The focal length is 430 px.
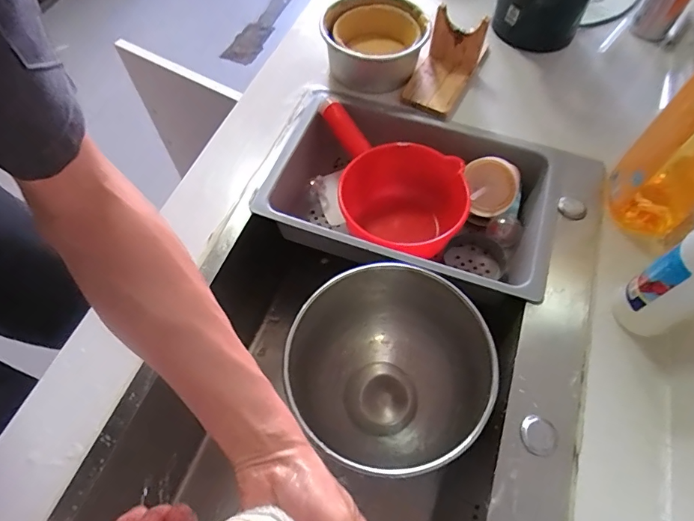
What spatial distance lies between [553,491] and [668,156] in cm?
39.7

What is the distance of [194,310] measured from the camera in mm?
328

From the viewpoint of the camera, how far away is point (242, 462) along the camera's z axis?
0.333 metres

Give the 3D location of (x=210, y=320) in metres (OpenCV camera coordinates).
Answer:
(-0.105, 0.046, 0.335)

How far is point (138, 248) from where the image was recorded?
308 millimetres

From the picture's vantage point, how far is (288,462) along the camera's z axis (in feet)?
1.087

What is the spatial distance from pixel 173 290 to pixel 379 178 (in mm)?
426

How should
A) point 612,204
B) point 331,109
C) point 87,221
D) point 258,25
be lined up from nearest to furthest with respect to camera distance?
point 87,221 < point 612,204 < point 331,109 < point 258,25

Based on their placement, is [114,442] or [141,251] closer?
[141,251]

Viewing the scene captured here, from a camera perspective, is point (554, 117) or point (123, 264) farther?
point (554, 117)

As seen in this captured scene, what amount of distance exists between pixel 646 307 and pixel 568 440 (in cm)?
16.2

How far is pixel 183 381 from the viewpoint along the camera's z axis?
1.090ft

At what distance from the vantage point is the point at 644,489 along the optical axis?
422mm

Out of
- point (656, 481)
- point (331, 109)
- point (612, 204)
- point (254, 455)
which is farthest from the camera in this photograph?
point (331, 109)

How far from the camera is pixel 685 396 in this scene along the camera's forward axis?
16.86 inches

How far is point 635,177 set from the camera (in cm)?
54.8

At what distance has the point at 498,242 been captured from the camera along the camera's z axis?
2.038 ft

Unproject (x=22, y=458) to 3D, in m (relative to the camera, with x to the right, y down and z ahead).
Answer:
(-0.320, 0.195, 0.431)

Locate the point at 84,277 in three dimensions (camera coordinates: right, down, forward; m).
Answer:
(-0.186, 0.012, 0.309)

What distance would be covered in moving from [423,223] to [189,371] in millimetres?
442

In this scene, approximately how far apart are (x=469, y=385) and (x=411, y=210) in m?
0.272

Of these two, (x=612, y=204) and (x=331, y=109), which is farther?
(x=331, y=109)

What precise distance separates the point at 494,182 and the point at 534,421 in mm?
317
